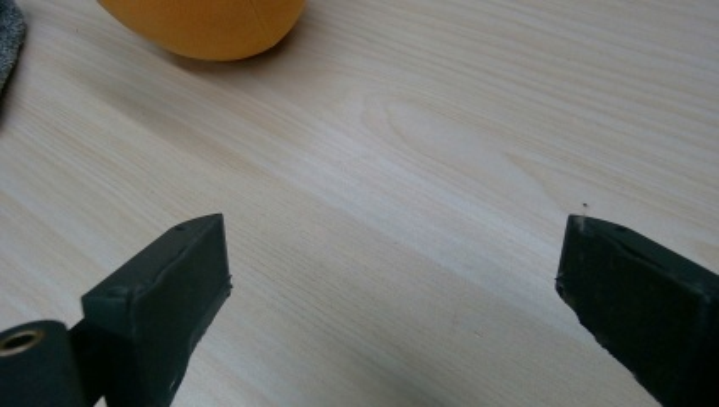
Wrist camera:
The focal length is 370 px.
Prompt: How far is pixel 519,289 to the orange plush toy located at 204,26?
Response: 7.6 inches

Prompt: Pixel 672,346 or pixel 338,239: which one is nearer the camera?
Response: Pixel 672,346

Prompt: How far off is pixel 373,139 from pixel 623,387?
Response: 5.8 inches

